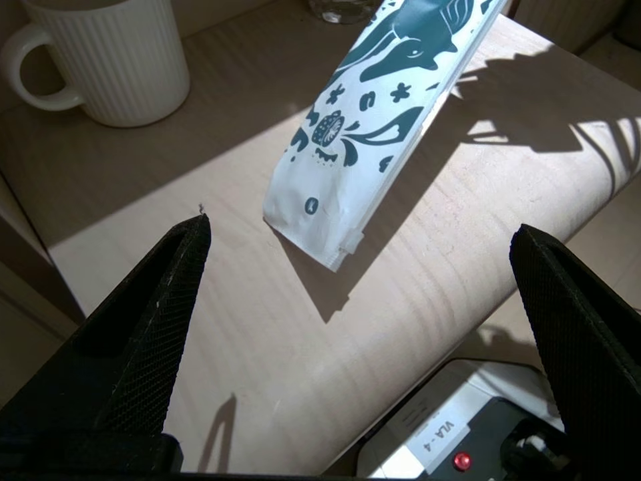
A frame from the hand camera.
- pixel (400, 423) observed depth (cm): 69.4
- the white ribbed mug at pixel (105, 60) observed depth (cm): 29.5
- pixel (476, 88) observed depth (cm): 37.9
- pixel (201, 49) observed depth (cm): 40.0
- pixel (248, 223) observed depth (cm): 29.2
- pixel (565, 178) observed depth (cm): 32.8
